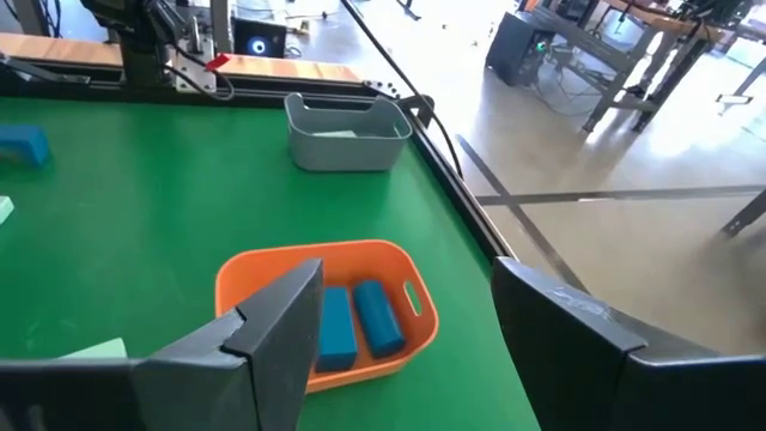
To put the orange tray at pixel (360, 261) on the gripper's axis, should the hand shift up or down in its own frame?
down
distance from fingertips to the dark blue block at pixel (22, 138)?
450 mm
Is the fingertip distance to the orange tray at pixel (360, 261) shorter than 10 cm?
no
